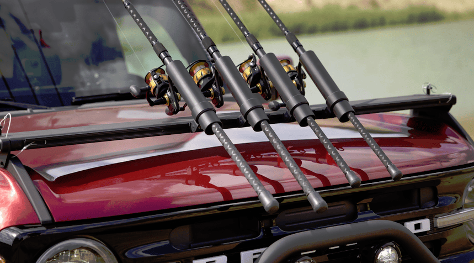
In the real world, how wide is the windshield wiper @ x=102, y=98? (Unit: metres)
0.03 m
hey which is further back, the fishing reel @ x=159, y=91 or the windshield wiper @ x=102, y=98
The windshield wiper
